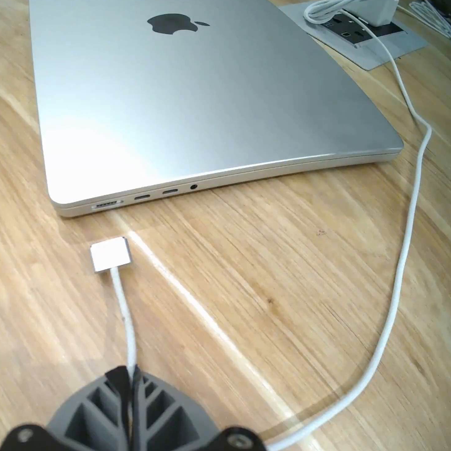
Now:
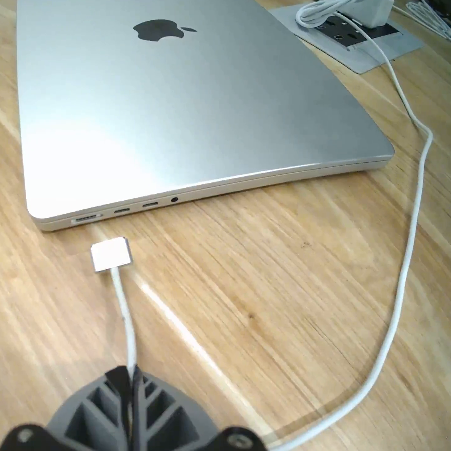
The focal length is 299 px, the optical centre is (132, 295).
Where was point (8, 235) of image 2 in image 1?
[27, 221]
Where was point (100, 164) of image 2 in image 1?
[120, 151]
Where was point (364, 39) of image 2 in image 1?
[370, 37]
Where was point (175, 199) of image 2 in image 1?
[194, 186]
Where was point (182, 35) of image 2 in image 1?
[196, 29]
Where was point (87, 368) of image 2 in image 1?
[109, 352]
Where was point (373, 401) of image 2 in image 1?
[388, 384]
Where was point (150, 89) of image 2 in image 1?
[167, 80]
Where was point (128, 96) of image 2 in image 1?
[145, 86]
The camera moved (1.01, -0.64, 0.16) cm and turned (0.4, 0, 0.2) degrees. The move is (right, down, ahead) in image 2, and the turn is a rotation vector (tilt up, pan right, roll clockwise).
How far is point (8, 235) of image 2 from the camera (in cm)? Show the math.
In image 1: (27, 221)
Lens distortion: small
With the camera's turn undone = (27, 221) rotated by (-0.4, 0, -0.2) degrees = (27, 224)
Parallax in x = 27 − 8 = 19 px
Pixels from centre = 27 − 132 = -105 px
Depth = (focal length × move right − pixels from centre × move ahead) ÷ parallax = (299 × 1.01 − (-105) × 0.16) ÷ 19 = (301.99 − (-16.8)) ÷ 19 = 318.79 ÷ 19 = 16.8 cm
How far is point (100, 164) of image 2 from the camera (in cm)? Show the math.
In image 1: (120, 151)
Lens distortion: small
With the camera's turn undone = (120, 151) rotated by (-0.4, 0, -0.2) degrees = (120, 154)
Parallax in x = 120 − 100 = 20 px
Pixels from centre = 120 − 132 = -12 px
Depth = (focal length × move right − pixels from centre × move ahead) ÷ parallax = (299 × 1.01 − (-12) × 0.16) ÷ 20 = (301.99 − (-1.92)) ÷ 20 = 303.91 ÷ 20 = 15.2 cm
